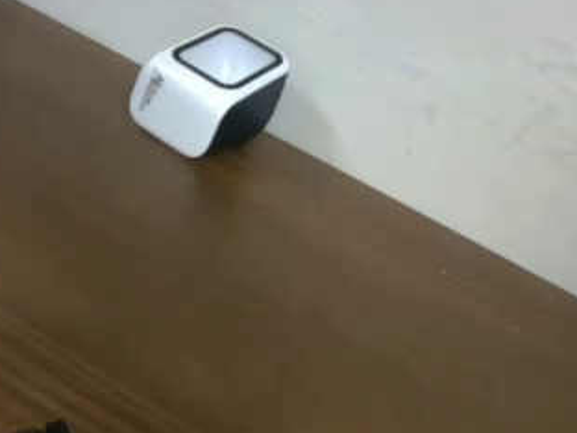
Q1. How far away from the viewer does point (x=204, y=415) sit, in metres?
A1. 0.307

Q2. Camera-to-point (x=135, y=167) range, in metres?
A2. 0.496

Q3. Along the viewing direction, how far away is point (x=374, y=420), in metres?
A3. 0.344

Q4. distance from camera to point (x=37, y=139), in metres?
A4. 0.479

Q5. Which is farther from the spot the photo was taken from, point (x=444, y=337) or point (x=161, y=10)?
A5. point (x=161, y=10)

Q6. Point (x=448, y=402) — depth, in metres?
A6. 0.381

